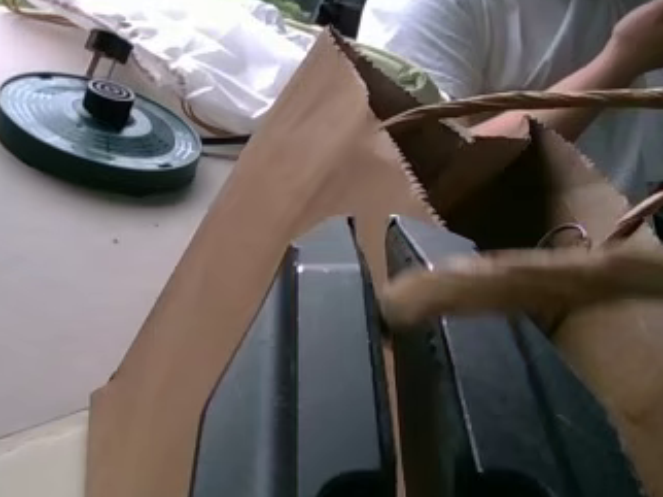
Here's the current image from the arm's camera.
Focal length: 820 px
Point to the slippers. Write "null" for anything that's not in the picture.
null
Verify: the point at (346, 405) has smaller depth from the camera than the white T-shirt seen at (534, 15). Write "null" for anything that's not in the picture.
yes
I'm wondering how far the point at (486, 73) is from the point at (225, 196). No need to be exact.
~0.74 m
